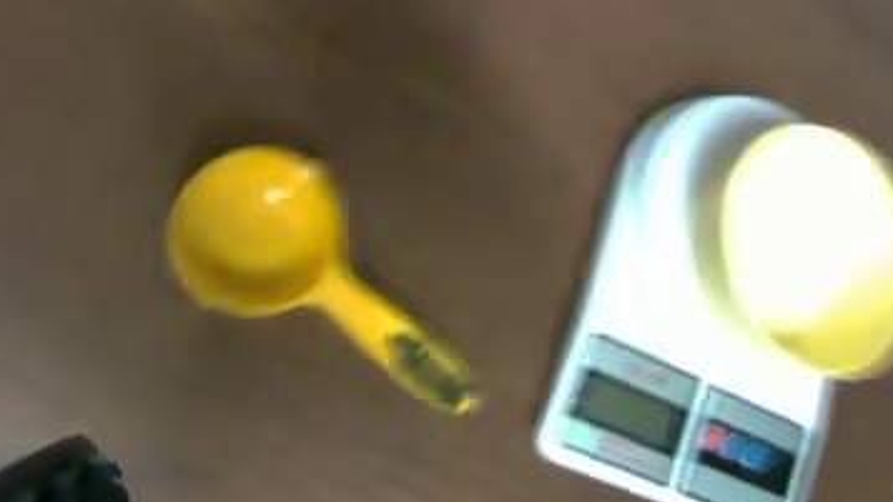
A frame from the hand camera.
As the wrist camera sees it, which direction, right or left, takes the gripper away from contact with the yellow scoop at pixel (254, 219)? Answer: right
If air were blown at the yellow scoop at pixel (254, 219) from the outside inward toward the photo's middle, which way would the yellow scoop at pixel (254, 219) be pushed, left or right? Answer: right
